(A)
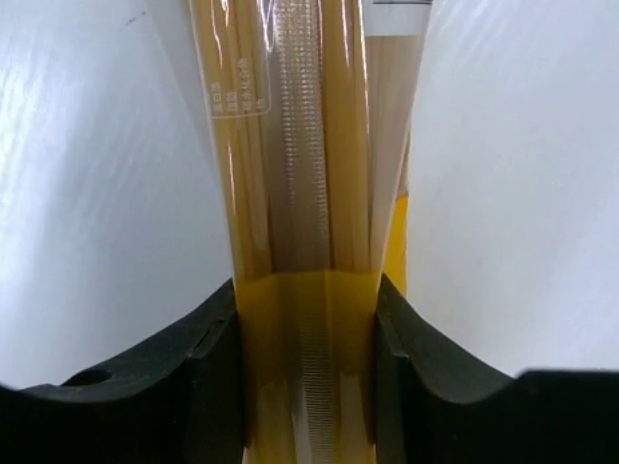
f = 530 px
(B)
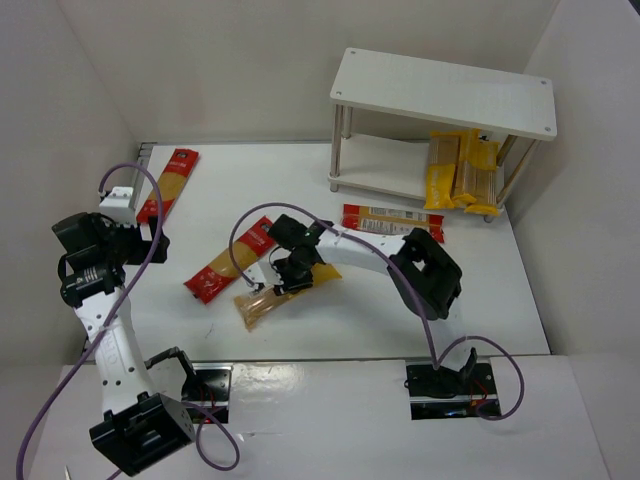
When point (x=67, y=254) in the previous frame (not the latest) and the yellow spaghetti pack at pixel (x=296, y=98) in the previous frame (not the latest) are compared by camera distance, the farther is point (x=67, y=254) in the previous frame (not the latest).
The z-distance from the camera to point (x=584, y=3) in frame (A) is 0.135 m.
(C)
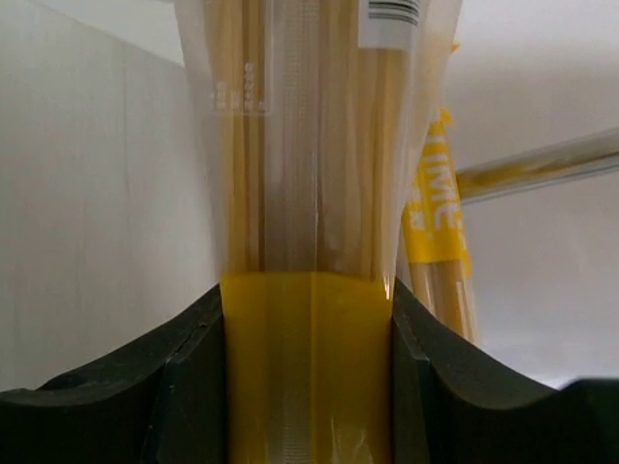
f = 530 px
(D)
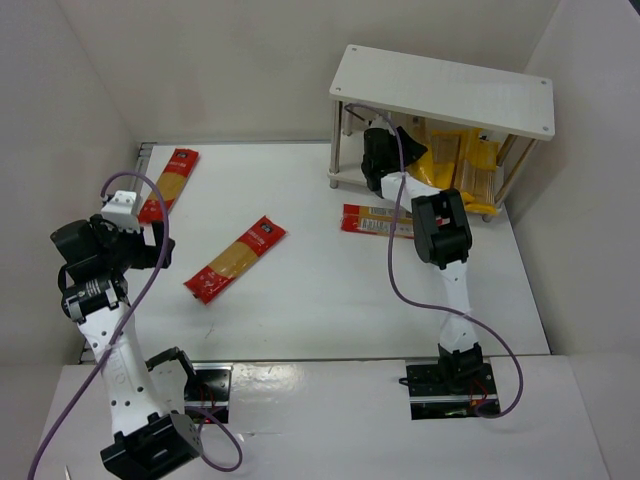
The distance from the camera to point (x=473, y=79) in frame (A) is 0.143 m.
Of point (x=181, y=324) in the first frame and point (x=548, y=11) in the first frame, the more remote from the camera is point (x=548, y=11) in the first frame.
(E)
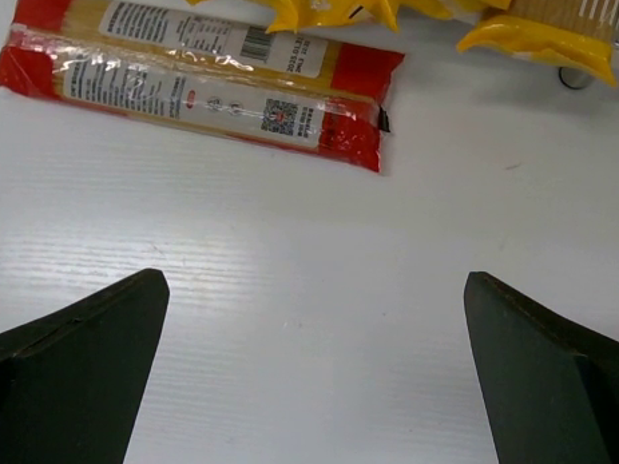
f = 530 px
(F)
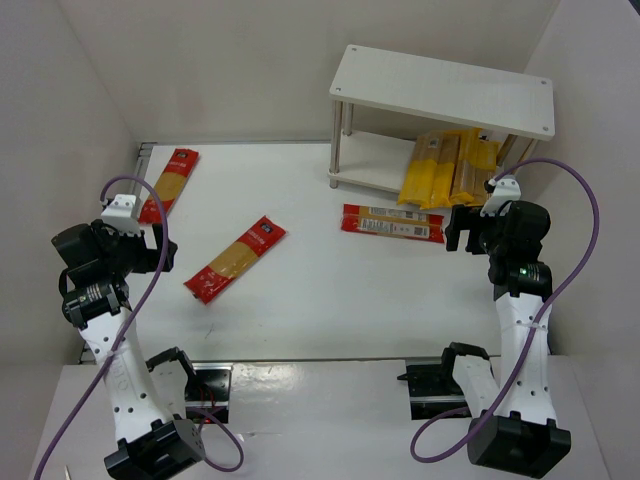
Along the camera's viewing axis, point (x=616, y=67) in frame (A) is 0.142 m out.
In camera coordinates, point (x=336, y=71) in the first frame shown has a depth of 0.101 m.
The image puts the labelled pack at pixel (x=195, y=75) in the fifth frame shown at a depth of 0.369 m.
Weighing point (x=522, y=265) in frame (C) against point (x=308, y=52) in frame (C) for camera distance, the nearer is point (x=308, y=52) in frame (C).
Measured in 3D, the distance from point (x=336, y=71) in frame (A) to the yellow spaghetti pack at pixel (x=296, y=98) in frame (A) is 0.009 m.
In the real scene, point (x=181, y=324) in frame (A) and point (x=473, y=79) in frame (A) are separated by 0.101 m, point to point.
